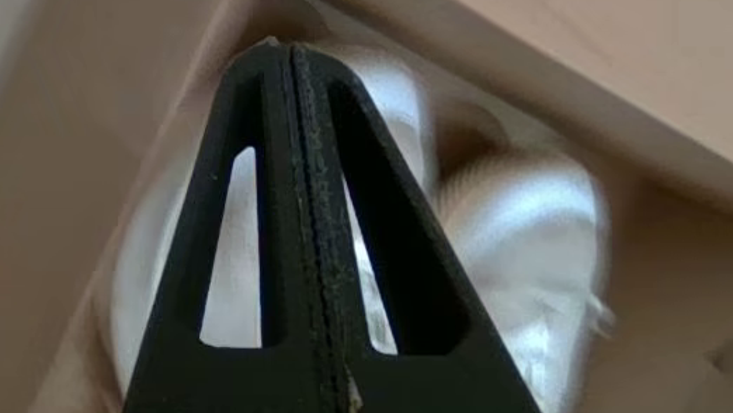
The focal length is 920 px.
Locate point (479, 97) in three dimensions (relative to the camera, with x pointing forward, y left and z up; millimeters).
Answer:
(358, -41, 42)

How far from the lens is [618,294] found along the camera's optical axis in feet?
1.518

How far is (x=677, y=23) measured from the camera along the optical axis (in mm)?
311

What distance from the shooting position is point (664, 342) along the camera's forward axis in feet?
1.482

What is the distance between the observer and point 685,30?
31.4cm

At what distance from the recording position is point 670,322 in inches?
17.74

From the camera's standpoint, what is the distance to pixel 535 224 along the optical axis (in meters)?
0.356

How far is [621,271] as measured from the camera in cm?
46.0

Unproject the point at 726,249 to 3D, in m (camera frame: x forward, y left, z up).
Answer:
(0.440, -0.155, -0.017)

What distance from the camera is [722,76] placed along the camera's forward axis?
1.078 ft

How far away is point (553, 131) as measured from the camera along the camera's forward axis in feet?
1.262

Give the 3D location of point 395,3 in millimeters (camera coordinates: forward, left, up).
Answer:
(266, -8, 59)
